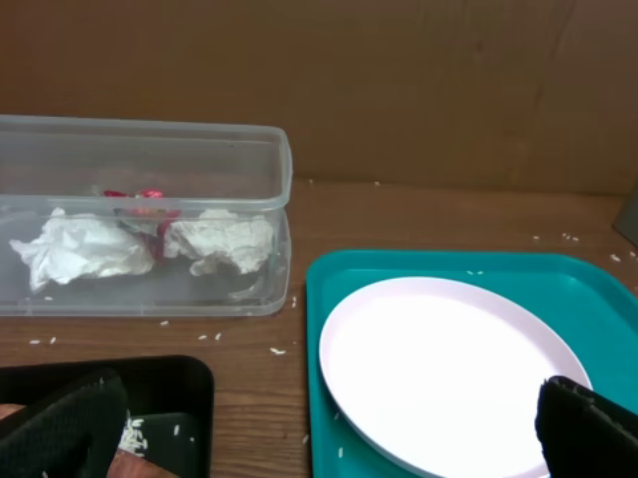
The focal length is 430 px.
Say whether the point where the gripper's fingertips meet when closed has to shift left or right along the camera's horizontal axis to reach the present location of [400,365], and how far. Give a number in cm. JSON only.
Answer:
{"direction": "right", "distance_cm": 5.7}

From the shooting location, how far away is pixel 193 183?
0.483m

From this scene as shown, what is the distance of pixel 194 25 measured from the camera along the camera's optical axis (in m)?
0.514

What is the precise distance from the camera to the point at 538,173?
0.627 meters

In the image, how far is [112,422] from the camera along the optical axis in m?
0.092

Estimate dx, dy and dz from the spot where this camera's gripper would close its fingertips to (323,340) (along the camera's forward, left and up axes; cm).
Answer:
(21.1, -0.1, -3.8)

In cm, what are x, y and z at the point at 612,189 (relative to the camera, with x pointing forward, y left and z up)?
(64.4, -45.1, 7.7)

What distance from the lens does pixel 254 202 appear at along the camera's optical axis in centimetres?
30.7

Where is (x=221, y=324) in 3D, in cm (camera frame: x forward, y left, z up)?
(34.9, 7.8, -6.9)

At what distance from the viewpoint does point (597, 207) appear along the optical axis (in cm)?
60.8

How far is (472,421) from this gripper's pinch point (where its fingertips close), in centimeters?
22.2

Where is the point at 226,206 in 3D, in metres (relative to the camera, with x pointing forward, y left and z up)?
(0.304, 0.064, 0.023)

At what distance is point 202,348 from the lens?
12.83 inches

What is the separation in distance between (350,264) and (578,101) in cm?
41.7

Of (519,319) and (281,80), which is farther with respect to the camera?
(281,80)

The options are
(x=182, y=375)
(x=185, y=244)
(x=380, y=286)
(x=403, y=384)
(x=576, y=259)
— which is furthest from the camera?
(x=576, y=259)

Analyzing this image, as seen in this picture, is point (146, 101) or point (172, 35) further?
point (146, 101)

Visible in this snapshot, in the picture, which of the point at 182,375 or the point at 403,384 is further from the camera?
the point at 403,384

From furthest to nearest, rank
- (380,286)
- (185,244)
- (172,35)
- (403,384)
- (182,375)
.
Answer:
(172,35) → (380,286) → (185,244) → (403,384) → (182,375)

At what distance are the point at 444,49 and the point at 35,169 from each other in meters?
0.488

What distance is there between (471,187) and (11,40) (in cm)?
62.1

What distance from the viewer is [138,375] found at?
0.845ft

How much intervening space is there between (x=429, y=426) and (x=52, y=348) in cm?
26.9

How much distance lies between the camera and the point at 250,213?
1.009 feet

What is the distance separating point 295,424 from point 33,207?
0.223 metres

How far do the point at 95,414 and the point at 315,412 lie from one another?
0.197m

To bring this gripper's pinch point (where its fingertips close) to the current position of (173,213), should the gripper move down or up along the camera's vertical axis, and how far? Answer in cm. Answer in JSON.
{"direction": "up", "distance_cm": 5.2}
